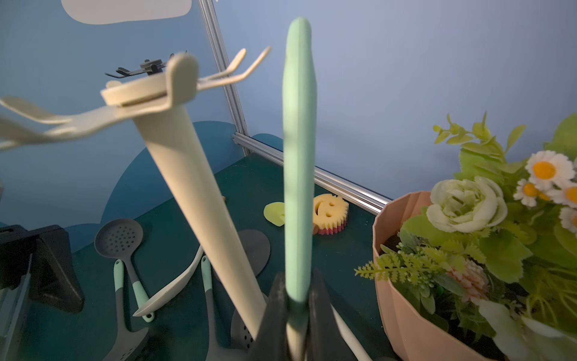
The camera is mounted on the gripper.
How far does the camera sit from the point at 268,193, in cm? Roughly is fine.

around 68 centimetres

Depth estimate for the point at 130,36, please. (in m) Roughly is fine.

around 0.58 metres

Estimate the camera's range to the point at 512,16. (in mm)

around 241 millimetres

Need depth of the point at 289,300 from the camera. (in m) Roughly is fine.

around 0.08 metres

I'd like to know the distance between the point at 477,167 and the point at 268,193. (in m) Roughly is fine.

around 0.55 metres

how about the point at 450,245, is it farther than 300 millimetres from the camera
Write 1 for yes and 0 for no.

0

